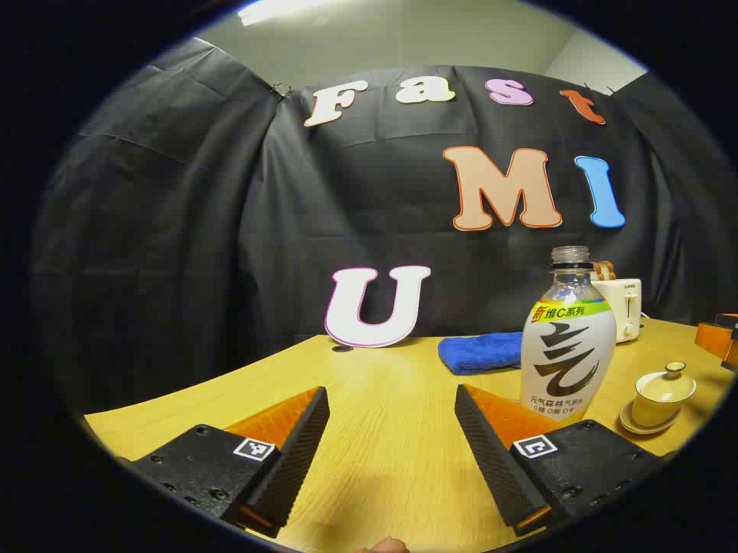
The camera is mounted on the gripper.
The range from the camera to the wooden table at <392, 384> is 15.1 inches.
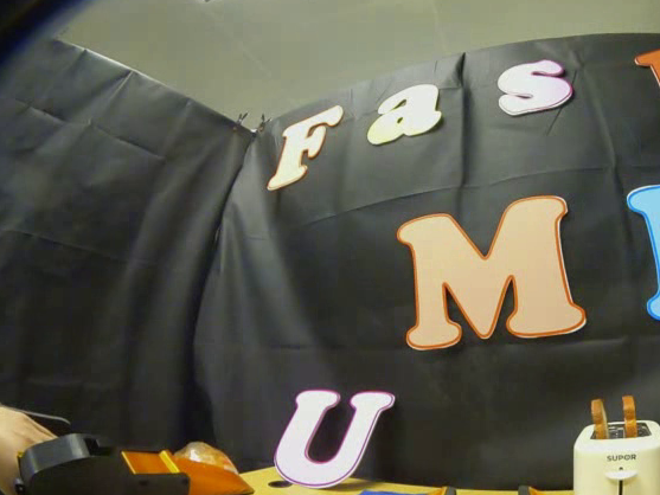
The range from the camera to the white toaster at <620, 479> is 9.9 inches.
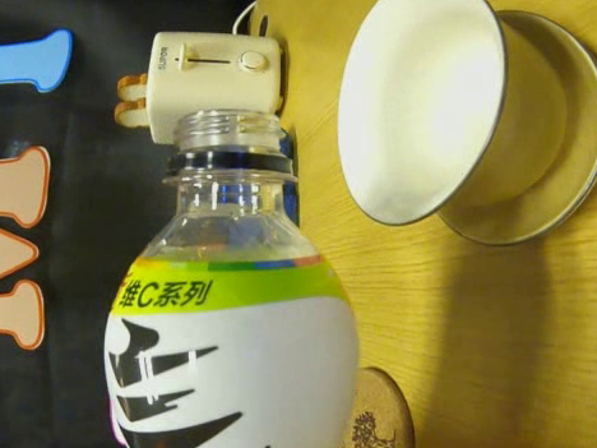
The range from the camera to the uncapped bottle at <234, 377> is 2.6 inches.
